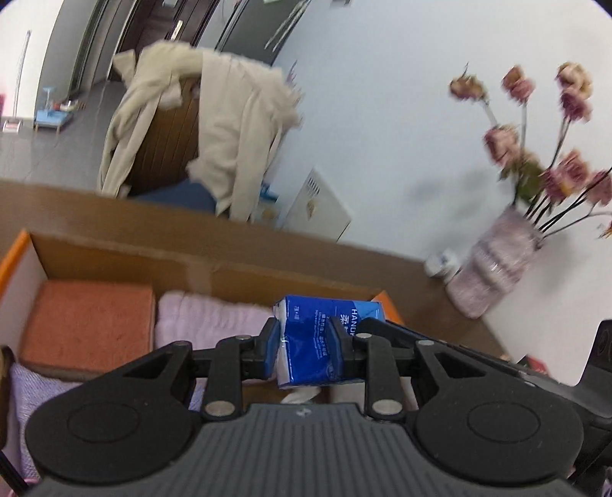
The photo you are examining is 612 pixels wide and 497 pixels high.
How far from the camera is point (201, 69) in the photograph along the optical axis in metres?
0.63

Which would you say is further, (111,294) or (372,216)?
(372,216)

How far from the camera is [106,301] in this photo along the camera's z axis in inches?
6.29

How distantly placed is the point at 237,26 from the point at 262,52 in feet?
1.16

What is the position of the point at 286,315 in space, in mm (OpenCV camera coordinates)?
(-10, 32, 150)

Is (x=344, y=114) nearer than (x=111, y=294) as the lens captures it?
No

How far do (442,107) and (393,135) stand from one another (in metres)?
0.22

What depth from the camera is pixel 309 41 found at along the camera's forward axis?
1.65 metres

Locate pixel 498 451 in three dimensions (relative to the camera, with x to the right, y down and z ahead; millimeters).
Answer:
(38, 39, 36)

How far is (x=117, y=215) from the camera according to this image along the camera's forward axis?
11.15 inches

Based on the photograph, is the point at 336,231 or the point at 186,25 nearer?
the point at 336,231

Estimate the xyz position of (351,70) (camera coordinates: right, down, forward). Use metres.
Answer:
(0.225, -0.912, 1.183)

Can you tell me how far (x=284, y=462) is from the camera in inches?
1.68

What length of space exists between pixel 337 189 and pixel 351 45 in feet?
2.77

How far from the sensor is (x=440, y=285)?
1.897ft

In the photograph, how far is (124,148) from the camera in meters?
0.63

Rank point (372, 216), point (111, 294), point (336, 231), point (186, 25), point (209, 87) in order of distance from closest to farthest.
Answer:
1. point (111, 294)
2. point (209, 87)
3. point (372, 216)
4. point (336, 231)
5. point (186, 25)

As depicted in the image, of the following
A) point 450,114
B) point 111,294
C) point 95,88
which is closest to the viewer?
point 111,294

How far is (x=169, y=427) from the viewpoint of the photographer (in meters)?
0.05

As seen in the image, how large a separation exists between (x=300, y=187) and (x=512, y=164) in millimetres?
1110

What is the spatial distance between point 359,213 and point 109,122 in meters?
2.45

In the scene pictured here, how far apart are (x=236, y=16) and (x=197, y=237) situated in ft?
8.42

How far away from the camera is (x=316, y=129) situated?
4.504ft
